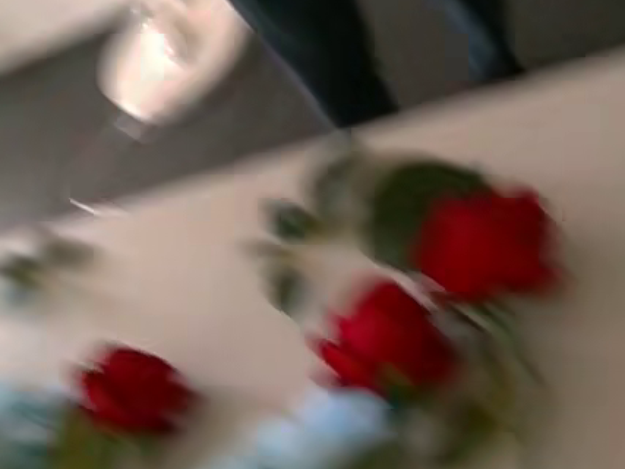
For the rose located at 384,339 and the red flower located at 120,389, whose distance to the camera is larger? The red flower
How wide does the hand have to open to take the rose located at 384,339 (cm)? 6 cm
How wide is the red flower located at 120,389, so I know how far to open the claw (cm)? 8 cm
